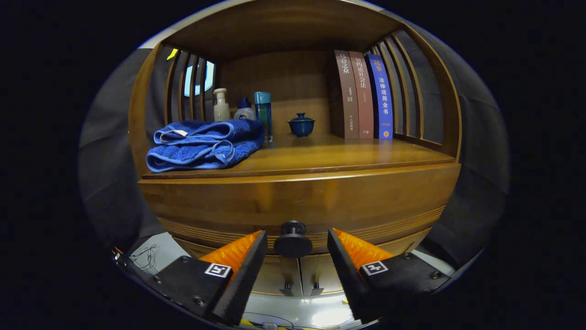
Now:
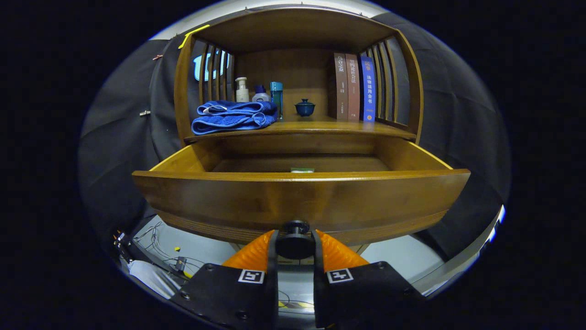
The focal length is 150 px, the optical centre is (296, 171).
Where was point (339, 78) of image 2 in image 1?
[344, 82]
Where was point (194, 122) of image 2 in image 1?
[148, 155]
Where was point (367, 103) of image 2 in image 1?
[382, 115]
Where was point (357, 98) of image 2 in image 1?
[369, 108]
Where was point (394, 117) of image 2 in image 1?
[420, 132]
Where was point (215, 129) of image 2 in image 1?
[172, 165]
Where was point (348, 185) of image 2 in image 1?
moved
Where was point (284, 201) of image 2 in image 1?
moved
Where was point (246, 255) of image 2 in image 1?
on the gripper
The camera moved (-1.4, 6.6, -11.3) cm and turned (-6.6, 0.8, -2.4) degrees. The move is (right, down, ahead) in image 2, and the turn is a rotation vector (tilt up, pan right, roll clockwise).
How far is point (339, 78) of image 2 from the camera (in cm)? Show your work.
Match in image 1: (344, 82)
Lens distortion: too large to triangulate
Depth by eye ≈ 35.3 cm
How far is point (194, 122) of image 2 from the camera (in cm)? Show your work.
Match in image 1: (148, 155)
Lens distortion: too large to triangulate
Depth by eye ≈ 25.1 cm
